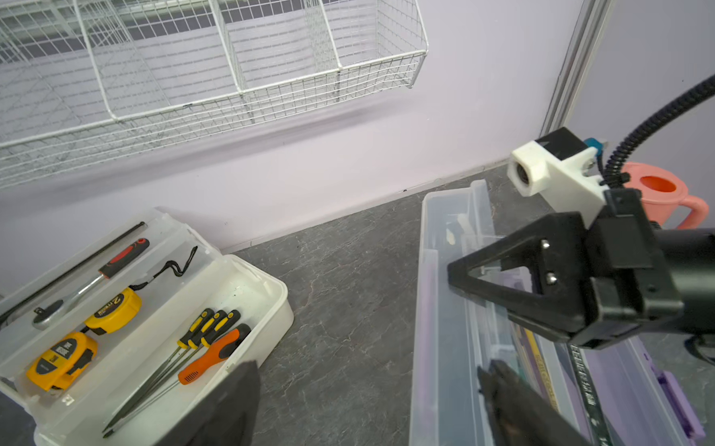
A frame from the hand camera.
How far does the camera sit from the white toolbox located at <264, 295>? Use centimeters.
45.9 cm

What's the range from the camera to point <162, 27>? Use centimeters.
35.7 cm

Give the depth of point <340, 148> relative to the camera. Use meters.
0.552 m

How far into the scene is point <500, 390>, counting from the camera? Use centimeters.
8.3 cm

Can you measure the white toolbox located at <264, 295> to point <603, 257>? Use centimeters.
43.9 cm

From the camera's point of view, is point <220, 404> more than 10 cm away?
No

